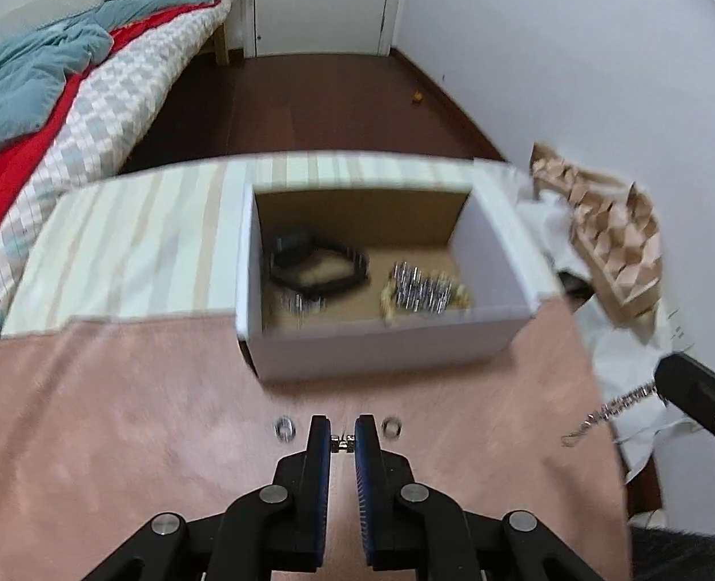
Query: is point <561, 129> closer than 50 centimeters to the camera
(Y/N)
Result: N
Query: I need the depth offset of point <298, 264> relative to point <105, 471>, please. In centimetres, please.
Result: 11.4 centimeters
Query: What is the Euclidean distance between point <561, 129> and point <105, 471>? In centimetres, please.
Result: 122.5 centimeters
Query: Which one is more in the foreground, point <131, 397> or point <410, 66>?
Result: Point <131, 397>
Query: What distance separates point <160, 355> from the camera? In centimetres, please.
Result: 23.0 centimeters
